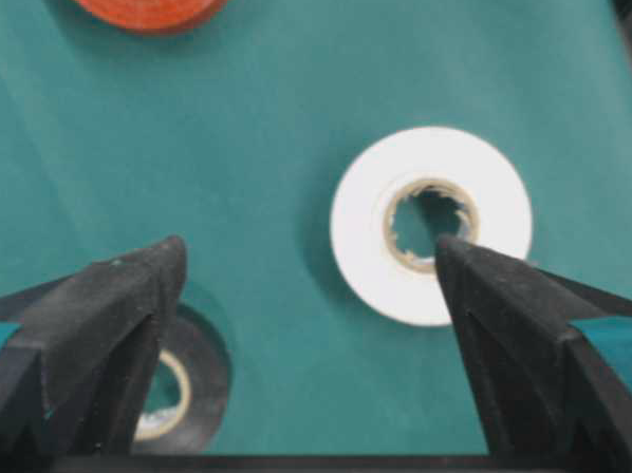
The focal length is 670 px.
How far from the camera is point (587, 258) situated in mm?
281

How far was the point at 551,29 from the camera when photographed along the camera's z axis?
0.273 meters

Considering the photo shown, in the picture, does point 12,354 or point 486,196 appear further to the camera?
point 486,196

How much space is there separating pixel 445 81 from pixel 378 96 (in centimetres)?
2.8

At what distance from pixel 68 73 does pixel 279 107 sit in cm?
8.8

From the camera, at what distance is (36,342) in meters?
0.093

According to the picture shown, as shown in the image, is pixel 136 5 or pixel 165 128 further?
pixel 165 128

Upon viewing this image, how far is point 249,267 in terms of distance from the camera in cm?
28.2

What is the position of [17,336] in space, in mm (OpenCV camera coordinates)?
(-42, 14, 94)

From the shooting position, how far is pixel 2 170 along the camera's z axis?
277 millimetres

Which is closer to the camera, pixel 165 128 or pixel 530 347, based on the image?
pixel 530 347

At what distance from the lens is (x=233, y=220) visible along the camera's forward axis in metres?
0.280

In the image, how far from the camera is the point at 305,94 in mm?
276

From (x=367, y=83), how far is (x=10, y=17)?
14.9cm

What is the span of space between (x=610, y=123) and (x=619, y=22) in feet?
0.135

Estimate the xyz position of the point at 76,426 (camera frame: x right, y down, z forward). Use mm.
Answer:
(-44, 35, 123)

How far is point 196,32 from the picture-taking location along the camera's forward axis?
27.3 centimetres

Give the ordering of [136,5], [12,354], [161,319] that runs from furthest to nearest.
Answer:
1. [136,5]
2. [161,319]
3. [12,354]

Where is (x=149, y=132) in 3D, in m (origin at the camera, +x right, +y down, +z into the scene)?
(-0.069, -0.043, 0.276)

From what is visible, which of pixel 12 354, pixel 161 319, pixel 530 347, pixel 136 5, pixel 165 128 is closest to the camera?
pixel 12 354

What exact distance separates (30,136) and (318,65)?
12.3cm

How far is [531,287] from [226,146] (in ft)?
0.585

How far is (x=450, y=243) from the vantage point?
6.15 inches
